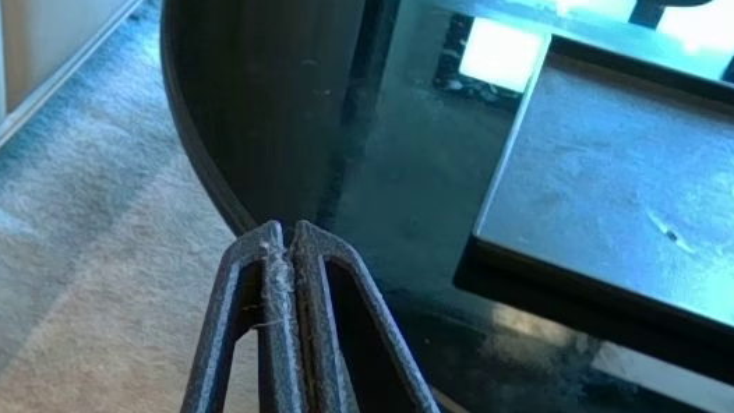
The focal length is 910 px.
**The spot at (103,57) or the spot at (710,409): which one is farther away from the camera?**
spot at (103,57)

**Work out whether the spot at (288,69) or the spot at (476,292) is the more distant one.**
spot at (288,69)

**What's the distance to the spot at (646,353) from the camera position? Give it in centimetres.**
52.3

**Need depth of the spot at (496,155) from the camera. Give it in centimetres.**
63.3

